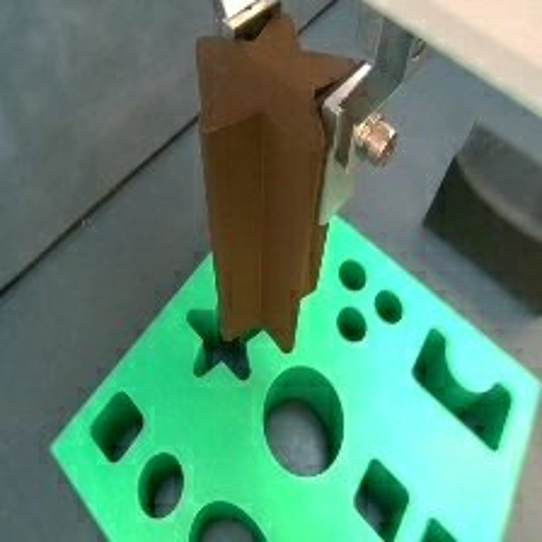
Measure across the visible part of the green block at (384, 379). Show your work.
Real size ≈ 29.1 cm
Edge pixels: (107, 379), (535, 379)
Apparent size = 535 - 107 = 428 px
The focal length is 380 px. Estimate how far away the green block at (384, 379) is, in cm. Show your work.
Depth = focal length * real size / apparent size = 380 * 29.1 / 428 = 25.8 cm
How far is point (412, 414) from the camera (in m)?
0.245
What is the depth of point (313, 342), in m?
0.265
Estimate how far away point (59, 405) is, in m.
0.284
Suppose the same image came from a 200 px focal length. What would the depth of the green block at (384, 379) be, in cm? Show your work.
Depth = focal length * real size / apparent size = 200 * 29.1 / 428 = 13.6 cm
